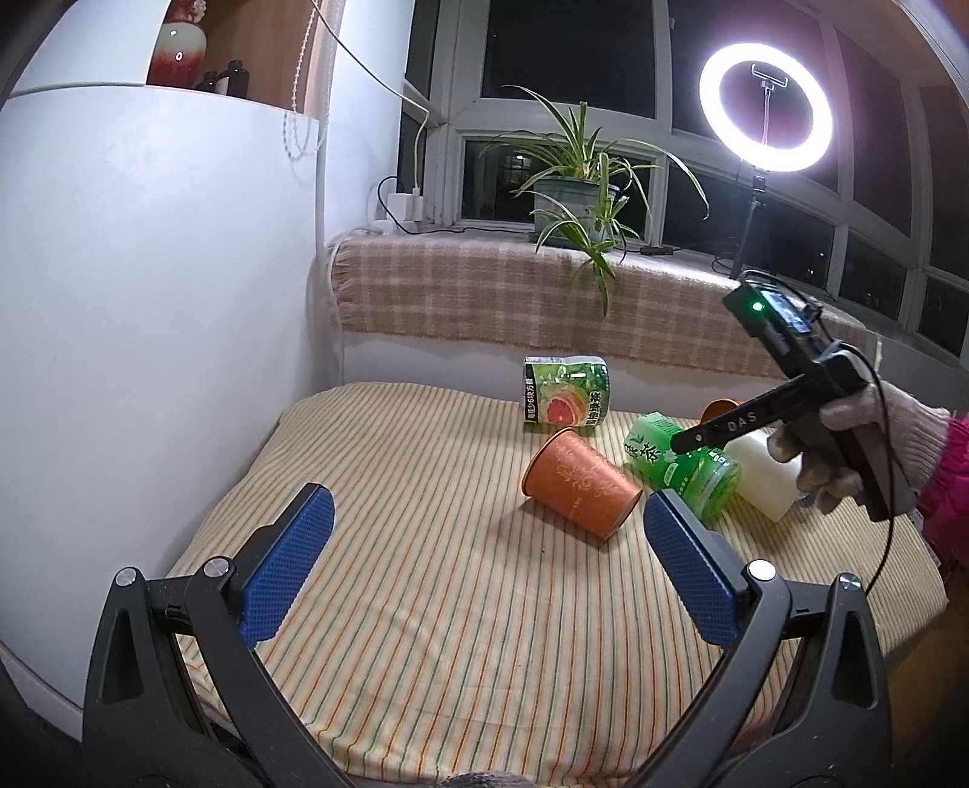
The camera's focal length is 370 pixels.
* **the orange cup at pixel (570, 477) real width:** 6 cm
